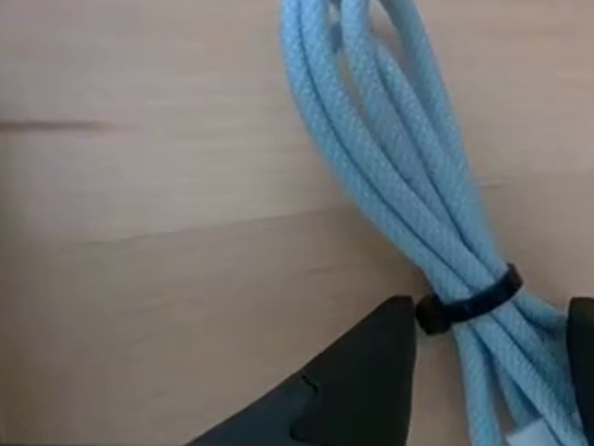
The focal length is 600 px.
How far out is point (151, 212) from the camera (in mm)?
104

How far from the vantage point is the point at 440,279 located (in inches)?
3.44

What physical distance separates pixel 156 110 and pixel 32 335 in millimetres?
42

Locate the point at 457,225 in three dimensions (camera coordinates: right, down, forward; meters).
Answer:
(0.024, 0.000, 0.088)

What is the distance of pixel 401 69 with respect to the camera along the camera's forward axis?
98 millimetres

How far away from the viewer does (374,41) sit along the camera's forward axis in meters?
0.091

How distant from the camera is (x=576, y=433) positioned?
78 millimetres

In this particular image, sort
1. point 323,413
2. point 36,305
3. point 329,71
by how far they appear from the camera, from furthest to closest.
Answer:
point 36,305 → point 329,71 → point 323,413

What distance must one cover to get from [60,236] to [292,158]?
4.0cm

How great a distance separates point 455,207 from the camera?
87 mm

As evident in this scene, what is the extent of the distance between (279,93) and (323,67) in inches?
0.55

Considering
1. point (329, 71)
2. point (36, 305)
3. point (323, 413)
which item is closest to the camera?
point (323, 413)

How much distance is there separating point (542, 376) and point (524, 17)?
59 mm

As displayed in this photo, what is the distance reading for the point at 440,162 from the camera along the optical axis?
3.43 inches

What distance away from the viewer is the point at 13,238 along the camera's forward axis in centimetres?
10.8

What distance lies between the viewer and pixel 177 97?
0.102 metres

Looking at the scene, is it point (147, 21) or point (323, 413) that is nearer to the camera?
point (323, 413)

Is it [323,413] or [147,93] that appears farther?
[147,93]

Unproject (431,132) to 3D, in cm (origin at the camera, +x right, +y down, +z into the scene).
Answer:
(2.0, -1.3, 8.8)

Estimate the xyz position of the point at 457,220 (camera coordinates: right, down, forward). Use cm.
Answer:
(2.4, 0.0, 8.8)

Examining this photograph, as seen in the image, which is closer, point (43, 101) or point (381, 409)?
point (381, 409)

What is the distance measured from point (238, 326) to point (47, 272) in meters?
0.033

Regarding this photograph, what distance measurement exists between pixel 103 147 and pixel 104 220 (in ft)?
0.038
